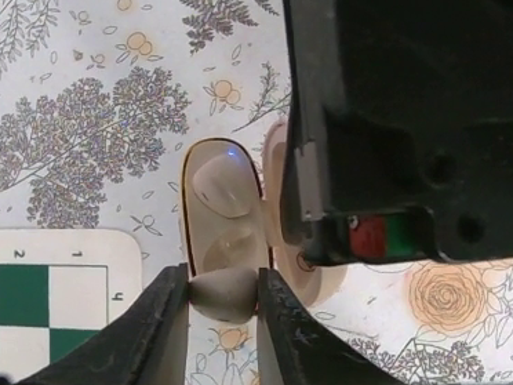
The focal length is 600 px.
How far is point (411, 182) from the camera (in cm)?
6.3
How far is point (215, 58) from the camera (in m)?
0.337
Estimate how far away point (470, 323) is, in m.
0.308
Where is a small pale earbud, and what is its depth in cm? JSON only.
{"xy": [222, 300], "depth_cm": 16.3}
